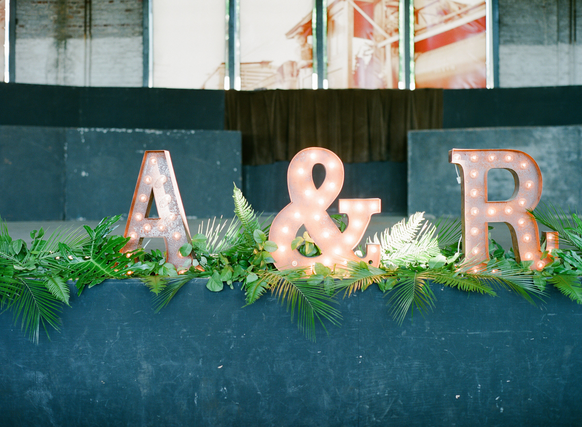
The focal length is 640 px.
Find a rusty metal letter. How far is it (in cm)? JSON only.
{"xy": [318, 215], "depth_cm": 283.6}
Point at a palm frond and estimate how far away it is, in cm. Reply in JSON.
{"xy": [302, 299], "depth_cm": 270.8}
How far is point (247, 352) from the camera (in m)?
2.73
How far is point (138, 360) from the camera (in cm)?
272.7
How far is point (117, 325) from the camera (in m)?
2.72
